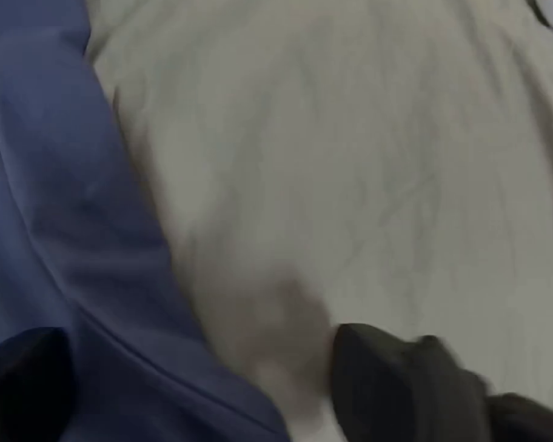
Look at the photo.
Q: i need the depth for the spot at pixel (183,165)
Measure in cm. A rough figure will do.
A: 13 cm
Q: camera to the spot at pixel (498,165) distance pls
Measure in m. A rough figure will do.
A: 0.15 m
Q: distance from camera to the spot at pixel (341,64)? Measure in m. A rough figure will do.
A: 0.16 m
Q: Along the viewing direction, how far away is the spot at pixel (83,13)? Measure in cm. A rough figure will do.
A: 18 cm
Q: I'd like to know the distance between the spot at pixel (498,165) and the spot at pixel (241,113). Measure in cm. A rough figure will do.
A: 13 cm
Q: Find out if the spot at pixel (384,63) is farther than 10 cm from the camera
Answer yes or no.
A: Yes
